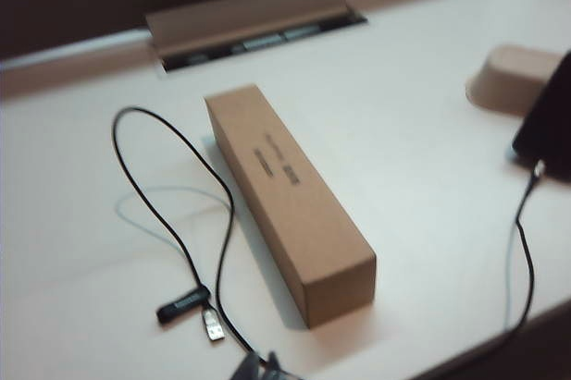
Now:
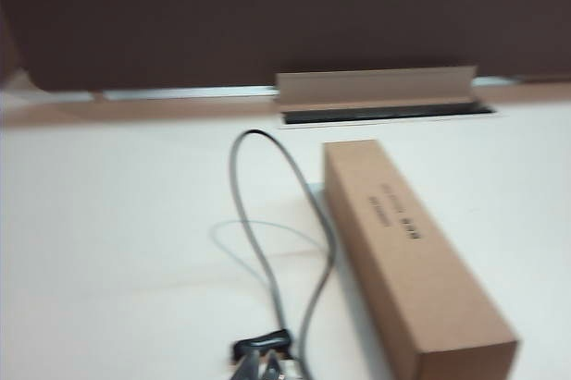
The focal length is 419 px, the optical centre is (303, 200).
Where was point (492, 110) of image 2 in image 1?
[364, 18]
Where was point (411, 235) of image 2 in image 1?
[292, 182]
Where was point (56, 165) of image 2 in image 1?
out of view
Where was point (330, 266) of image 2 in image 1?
[232, 218]
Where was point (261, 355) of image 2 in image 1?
[185, 312]
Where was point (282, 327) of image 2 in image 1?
[199, 285]
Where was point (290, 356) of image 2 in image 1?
[208, 307]
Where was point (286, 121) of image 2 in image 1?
[167, 69]
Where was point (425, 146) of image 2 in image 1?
[306, 73]
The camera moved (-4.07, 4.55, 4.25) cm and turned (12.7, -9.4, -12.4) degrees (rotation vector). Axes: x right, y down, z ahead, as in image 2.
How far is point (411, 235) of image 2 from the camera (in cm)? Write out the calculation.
Same point in image 1: (292, 182)
Lens distortion: small
With the camera's turn undone = (292, 182) rotated by (-12.7, 9.4, 12.4) degrees = (355, 281)
Shift in x = 355 − 411 = -56 px
Pixels from centre = 355 − 303 = 52 px
Depth = (focal length × move right − pixels from centre × move ahead) ÷ shift = (419 × (-4.07) − 52 × 4.25) ÷ (-56) = (-1705.33 − 221) ÷ (-56) = -1926.33 ÷ (-56) = 34.4 cm
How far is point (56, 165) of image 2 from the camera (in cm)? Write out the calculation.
Same point in image 1: out of view, so can't triangulate
Estimated depth ≈ 56.3 cm
